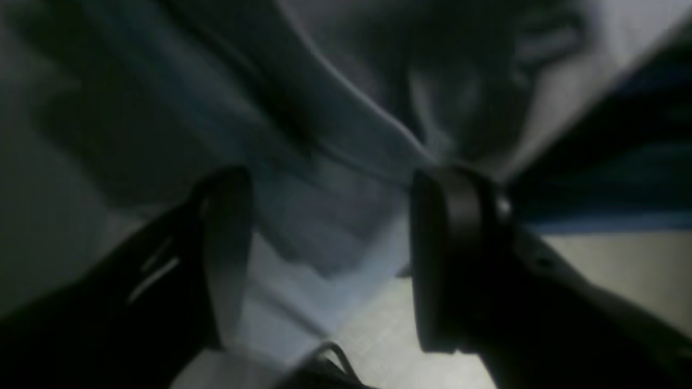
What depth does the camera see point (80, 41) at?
The depth of point (80, 41) is 141 millimetres.
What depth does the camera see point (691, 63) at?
The depth of point (691, 63) is 614 millimetres.
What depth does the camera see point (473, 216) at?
The depth of point (473, 216) is 83 millimetres.
